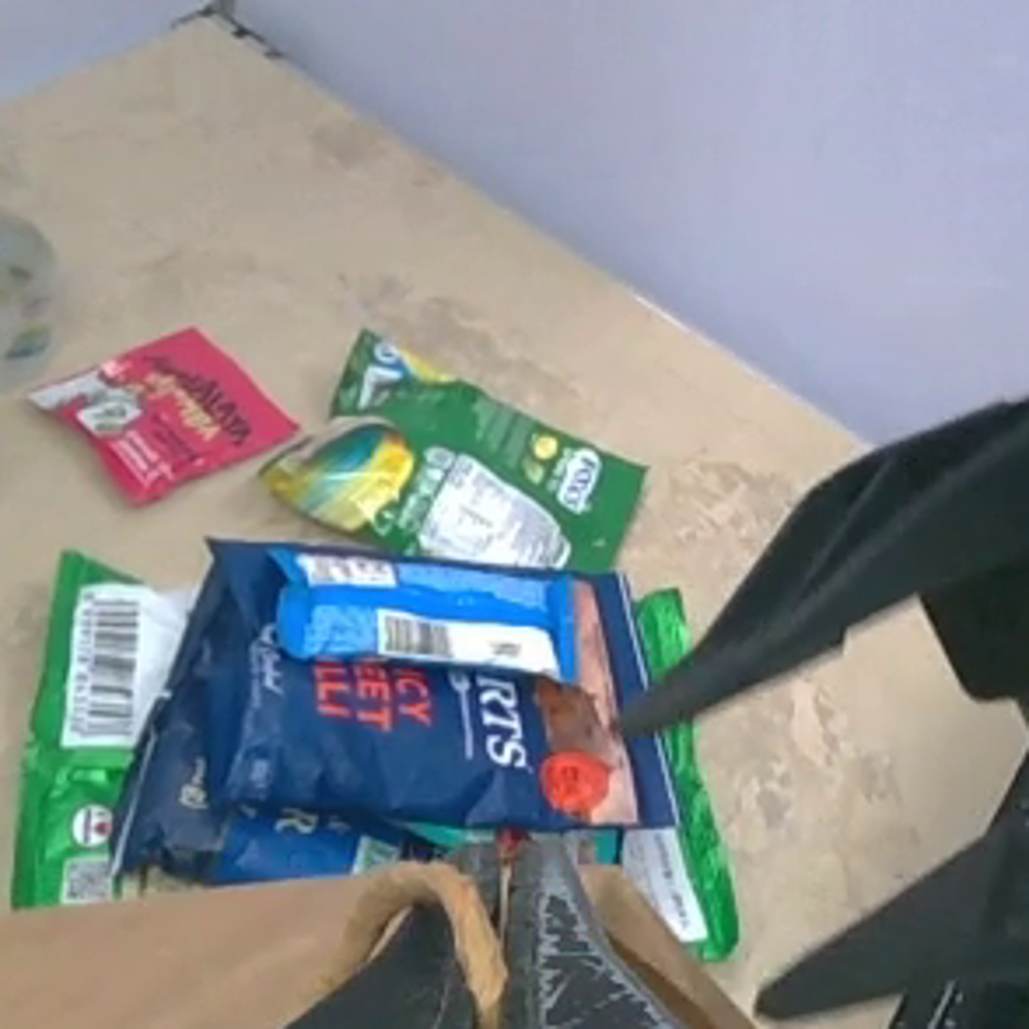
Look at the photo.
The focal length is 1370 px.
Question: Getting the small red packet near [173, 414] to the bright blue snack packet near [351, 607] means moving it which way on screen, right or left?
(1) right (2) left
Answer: (1)

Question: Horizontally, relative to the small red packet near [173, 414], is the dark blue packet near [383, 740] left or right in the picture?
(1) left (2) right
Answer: (2)

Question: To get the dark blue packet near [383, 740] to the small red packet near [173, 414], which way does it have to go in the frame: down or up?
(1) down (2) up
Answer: (2)

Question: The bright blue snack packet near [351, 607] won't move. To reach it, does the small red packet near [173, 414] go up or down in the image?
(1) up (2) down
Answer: (2)

